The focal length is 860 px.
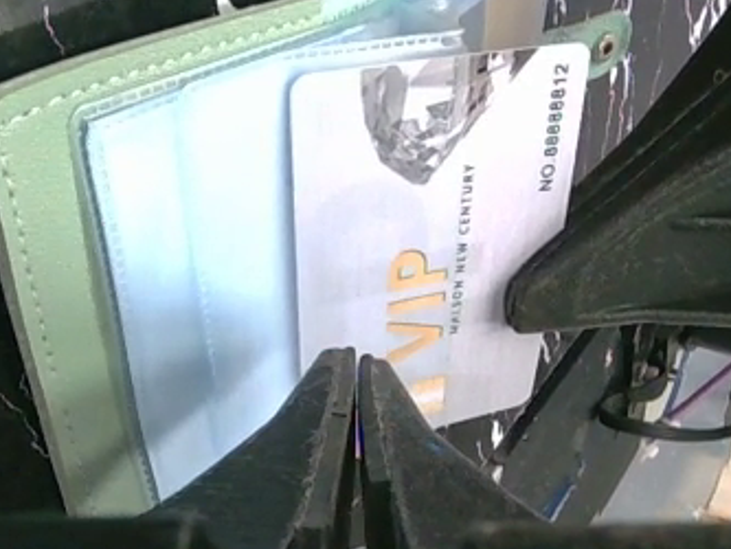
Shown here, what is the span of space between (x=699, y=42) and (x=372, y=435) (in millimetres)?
356

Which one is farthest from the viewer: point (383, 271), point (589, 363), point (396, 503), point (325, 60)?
point (589, 363)

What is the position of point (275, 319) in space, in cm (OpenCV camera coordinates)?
(-1.6, 0.8, 15.4)

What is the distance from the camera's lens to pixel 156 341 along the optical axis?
0.444 feet

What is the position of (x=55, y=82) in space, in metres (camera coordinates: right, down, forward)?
(-0.039, -0.024, 0.109)

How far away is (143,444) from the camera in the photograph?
0.143 m

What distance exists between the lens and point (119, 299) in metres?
0.127

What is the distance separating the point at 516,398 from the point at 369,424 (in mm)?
91

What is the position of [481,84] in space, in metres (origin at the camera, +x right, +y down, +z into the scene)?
(0.019, -0.031, 0.141)

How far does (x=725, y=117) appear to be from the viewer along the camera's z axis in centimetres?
15.8

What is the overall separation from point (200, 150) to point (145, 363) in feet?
0.114

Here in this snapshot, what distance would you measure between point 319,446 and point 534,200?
3.18 inches

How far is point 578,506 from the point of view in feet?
1.358

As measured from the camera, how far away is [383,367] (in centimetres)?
13.2

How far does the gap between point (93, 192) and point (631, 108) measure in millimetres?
269

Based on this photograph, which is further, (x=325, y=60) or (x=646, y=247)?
(x=646, y=247)

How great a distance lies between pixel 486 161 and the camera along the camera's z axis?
151 mm

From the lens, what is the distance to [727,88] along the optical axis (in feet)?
0.533

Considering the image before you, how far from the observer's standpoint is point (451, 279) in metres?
0.164

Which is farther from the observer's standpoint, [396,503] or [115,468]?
[115,468]

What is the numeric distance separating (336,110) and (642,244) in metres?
0.068

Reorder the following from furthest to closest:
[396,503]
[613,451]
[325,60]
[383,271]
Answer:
1. [613,451]
2. [383,271]
3. [325,60]
4. [396,503]

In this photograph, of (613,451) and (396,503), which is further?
(613,451)
